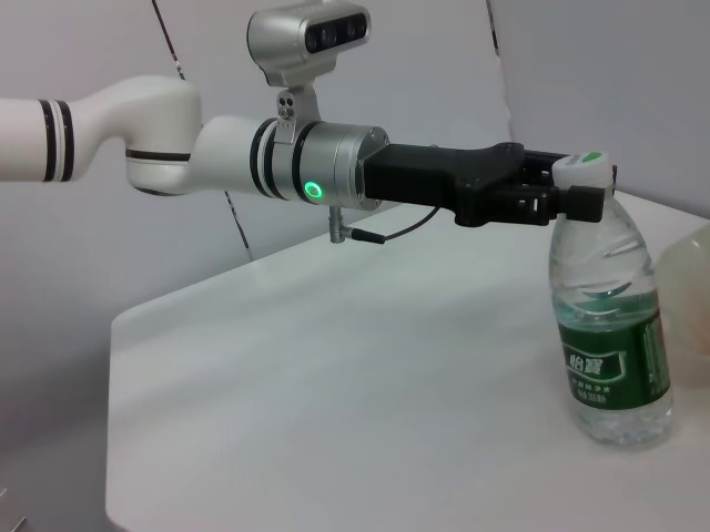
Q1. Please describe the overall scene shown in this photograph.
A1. A white robotic arm with black bands extends from the left, with a silver camera mounted above its wrist. Its black gripper is closed around the top of a clear plastic bottle with a green label, which is on a white table. Pale walls or panels form the background, and a translucent whitish object is partly visible at the right edge.

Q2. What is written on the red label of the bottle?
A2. The label is green, not red; it reads 怡宝 (written 怡寶).

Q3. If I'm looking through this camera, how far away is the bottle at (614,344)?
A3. 39.0 centimetres.

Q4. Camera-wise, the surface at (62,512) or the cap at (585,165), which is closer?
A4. The cap at (585,165).

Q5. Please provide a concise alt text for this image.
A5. A white robotic arm grips the top of a clear plastic water bottle on a white table.

